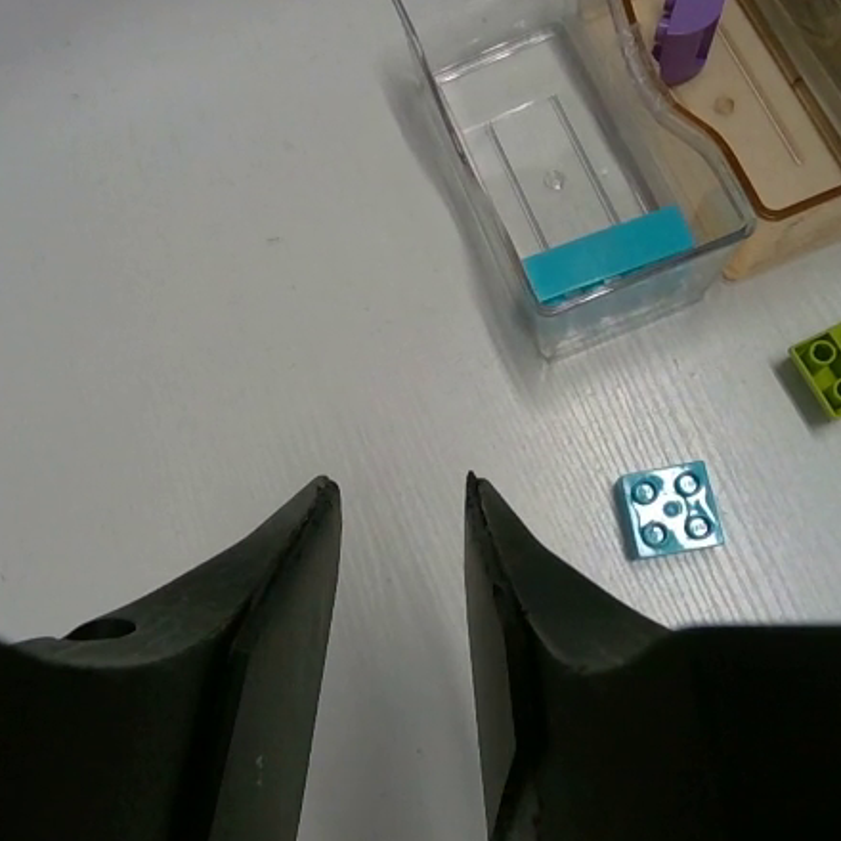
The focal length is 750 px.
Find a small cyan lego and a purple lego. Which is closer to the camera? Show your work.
Small cyan lego: pixel (668, 505), depth ≈ 27.3 cm
Purple lego: pixel (675, 37), depth ≈ 30.3 cm
Depths: 27.3 < 30.3
Answer: small cyan lego
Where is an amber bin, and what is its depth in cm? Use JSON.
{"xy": [834, 113], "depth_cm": 31.5}
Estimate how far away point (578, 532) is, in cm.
29.6
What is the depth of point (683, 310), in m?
0.31
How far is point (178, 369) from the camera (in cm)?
33.9
